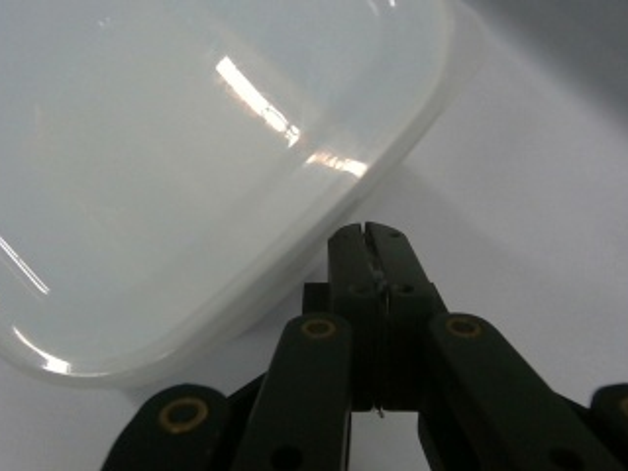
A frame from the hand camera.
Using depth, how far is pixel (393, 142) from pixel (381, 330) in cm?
around 8.6 centimeters
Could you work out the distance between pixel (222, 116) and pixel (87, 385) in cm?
around 10.1 centimeters
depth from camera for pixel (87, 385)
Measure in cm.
around 14.0 centimeters
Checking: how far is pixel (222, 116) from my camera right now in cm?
around 15.4 centimeters
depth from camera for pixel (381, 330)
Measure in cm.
around 7.9 centimeters
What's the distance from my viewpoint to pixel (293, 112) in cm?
around 15.2 centimeters
